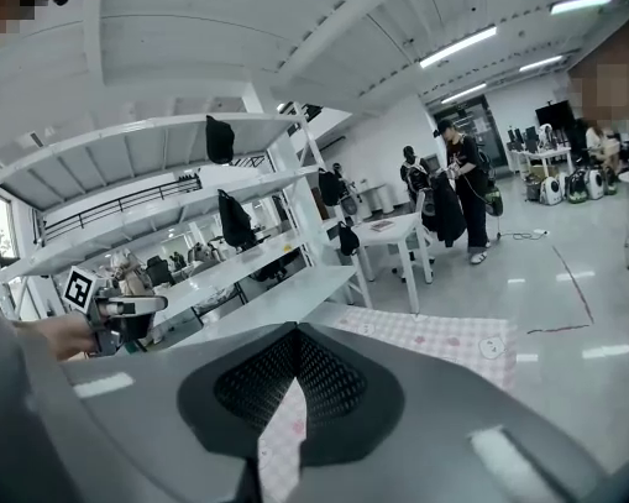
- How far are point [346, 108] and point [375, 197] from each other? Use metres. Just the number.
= 2.469
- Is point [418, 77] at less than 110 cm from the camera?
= No
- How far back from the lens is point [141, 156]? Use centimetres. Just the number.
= 75.3
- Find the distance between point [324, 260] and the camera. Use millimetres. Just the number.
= 1882
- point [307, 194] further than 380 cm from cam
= No
